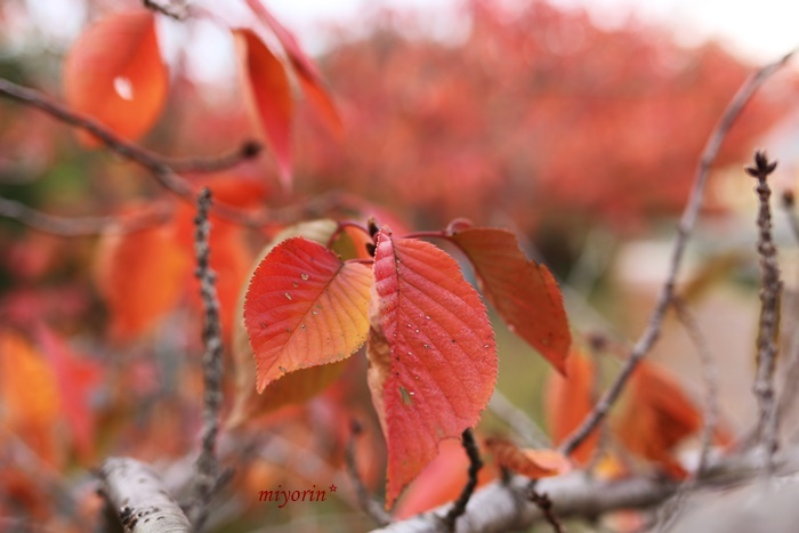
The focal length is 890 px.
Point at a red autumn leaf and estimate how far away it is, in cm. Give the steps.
Pixel: (425, 353)
Endpoints: (395, 499), (422, 241)
Size in pixels = √((422 - 395)² + (499 - 241)²) = 259 px
Real size ≈ 7.9 cm
Depth = focal length · real size / size in pixels = 890 · 7.9 / 259 = 27.1 cm
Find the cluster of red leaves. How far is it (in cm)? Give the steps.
Pixel: (400, 329)
Endpoints: (244, 324), (569, 333)
Size in pixels = √((569 - 244)² + (333 - 324)²) = 325 px
Real size ≈ 10.1 cm
Depth = focal length · real size / size in pixels = 890 · 10.1 / 325 = 27.7 cm
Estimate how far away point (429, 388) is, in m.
0.269
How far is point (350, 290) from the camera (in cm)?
28.7
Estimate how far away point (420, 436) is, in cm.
26.3
